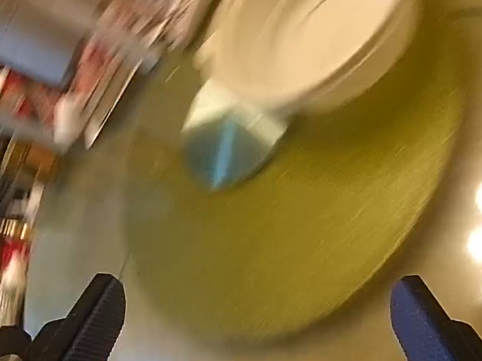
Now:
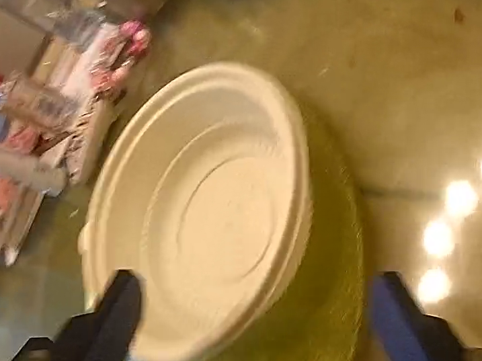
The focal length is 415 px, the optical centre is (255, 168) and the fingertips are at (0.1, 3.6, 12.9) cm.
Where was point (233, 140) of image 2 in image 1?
out of view
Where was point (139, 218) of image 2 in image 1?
[257, 32]
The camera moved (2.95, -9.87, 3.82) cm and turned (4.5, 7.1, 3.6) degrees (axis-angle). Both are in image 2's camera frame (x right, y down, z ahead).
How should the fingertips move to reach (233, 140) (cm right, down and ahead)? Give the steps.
Same point in image 1: out of view, so can't triangulate
Depth by eye ≈ 23.4 cm
Right of the camera = (x - centre x) × depth / focal length = (233 - 255) × 23.4 / 415 = -1.2 cm
Down from the camera = (y - centre y) × depth / focal length = (140 - 168) × 23.4 / 415 = -1.6 cm
Offset = (right, down, depth) - fingertips = (-1.2, -1.6, 23.4) - (0.1, 3.6, 12.9) = (-1.3, -5.2, 10.5) cm
Is that point where the fingertips would close? no
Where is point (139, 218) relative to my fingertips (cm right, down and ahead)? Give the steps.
Same point in image 1: (257, 32)
Lens distortion: small
Without the rotation = (257, 32) rotated by (-4.5, -7.1, -3.6) degrees = (198, 68)
Parallax in y = 68 - 218 = -150 px
Pixels from centre = 68 - 168 = -100 px
Depth = (focal length × move down - pixels from centre × move ahead) / parallax = (415 × (-9.87) - (-100) × 3.82) / (-150) = (-4096.05 - (-382)) / (-150) = -3714.05 / (-150) = 24.8 cm
Right of the camera ≈ -7.1 cm
Down from the camera ≈ 3.1 cm
Offset = (right, down, depth) - fingertips = (-7.1, 3.1, 24.8) - (0.1, 3.6, 12.9) = (-7.2, -0.5, 11.9) cm
Is that point where the fingertips would close? no
